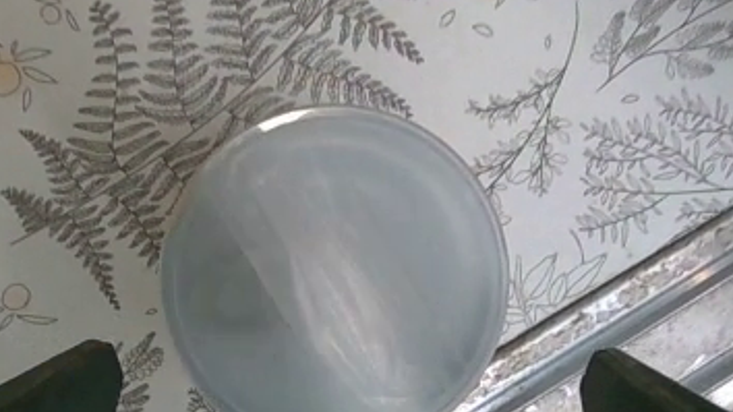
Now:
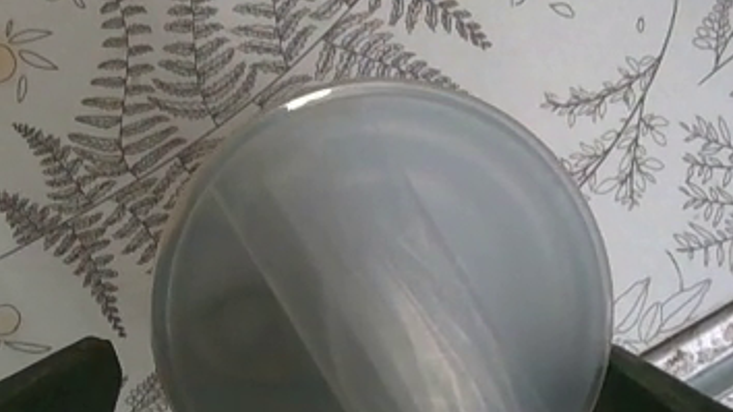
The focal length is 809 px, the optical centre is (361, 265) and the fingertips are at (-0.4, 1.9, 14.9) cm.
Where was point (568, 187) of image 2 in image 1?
[476, 188]
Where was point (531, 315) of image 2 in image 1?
[448, 284]
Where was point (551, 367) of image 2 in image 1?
[464, 322]
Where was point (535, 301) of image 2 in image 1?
[450, 273]
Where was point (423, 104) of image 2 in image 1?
[365, 124]
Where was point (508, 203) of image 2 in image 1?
[428, 200]
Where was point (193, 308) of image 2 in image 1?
[192, 282]
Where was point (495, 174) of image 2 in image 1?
[418, 178]
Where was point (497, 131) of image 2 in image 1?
[423, 145]
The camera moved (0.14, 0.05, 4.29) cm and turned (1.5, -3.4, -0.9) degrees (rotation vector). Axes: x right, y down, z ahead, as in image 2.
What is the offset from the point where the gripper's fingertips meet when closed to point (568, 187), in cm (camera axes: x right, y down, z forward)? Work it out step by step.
Match in image 1: (476, 188)
Lens distortion: small
Corrected for the turn = (476, 188) rotated by (-1.5, 3.4, 0.9) degrees = (526, 211)
Disparity in x = 526 - 568 = -42 px
Pixels from centre = 526 - 361 = 165 px
Depth = (focal length · move right - pixels from centre · move ahead) / disparity = (809 · 0.14 - 165 · 4.29) / (-42) = (113.26 - 707.85) / (-42) = -594.59 / (-42) = 14.2 cm
Right of the camera = (x - centre x) · depth / focal length = (568 - 361) · 14.2 / 809 = 3.6 cm
Down from the camera = (y - centre y) · depth / focal length = (187 - 265) · 14.2 / 809 = -1.4 cm
Offset = (right, down, depth) - fingertips = (3.6, -1.4, 14.2) - (-0.4, 1.9, 14.9) = (4.0, -3.3, -0.7) cm
Is that point where the fingertips would close? no
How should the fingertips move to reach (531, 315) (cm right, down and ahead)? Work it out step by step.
Match in image 1: (448, 284)
Lens distortion: small
Corrected for the turn = (448, 284) rotated by (-1.5, 3.4, 0.9) degrees = (497, 307)
Disparity in x = 497 - 531 = -34 px
Pixels from centre = 497 - 361 = 136 px
Depth = (focal length · move right - pixels from centre · move ahead) / disparity = (809 · 0.14 - 136 · 4.29) / (-34) = (113.26 - 583.44) / (-34) = -470.18 / (-34) = 13.8 cm
Right of the camera = (x - centre x) · depth / focal length = (531 - 361) · 13.8 / 809 = 2.9 cm
Down from the camera = (y - centre y) · depth / focal length = (315 - 265) · 13.8 / 809 = 0.9 cm
Offset = (right, down, depth) - fingertips = (2.9, 0.9, 13.8) - (-0.4, 1.9, 14.9) = (3.3, -1.0, -1.1) cm
Is that point where the fingertips would close? maybe
